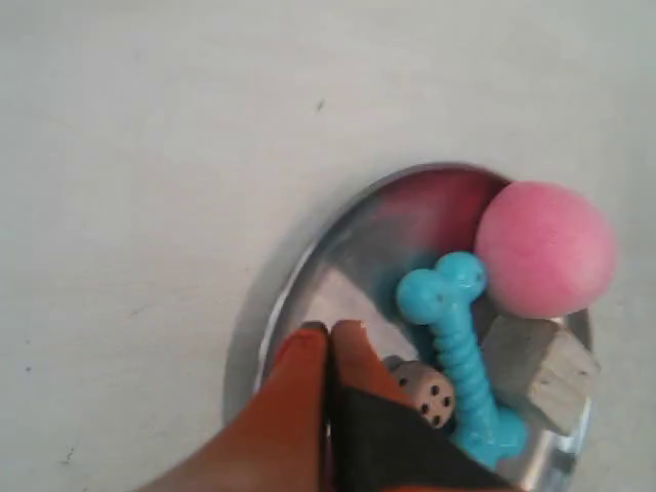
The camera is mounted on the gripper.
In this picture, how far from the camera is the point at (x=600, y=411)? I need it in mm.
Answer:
385 millimetres, roughly.
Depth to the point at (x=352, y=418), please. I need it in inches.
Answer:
Maybe 3.0 inches.
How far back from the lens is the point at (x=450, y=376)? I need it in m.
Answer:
0.288 metres or so.
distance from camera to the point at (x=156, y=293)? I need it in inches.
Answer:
8.9 inches.
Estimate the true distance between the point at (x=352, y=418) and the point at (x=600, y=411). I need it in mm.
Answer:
Close to 386 millimetres.
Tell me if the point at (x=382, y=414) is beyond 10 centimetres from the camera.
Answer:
no
